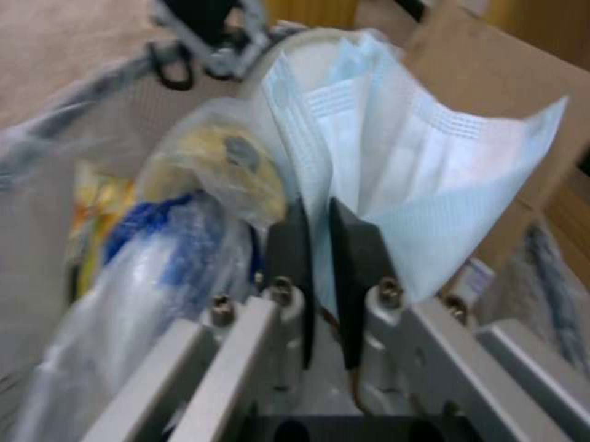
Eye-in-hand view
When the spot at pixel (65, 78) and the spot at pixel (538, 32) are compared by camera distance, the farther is the spot at pixel (65, 78).
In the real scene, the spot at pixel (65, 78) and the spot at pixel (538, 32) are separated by 909 millimeters, point to point.
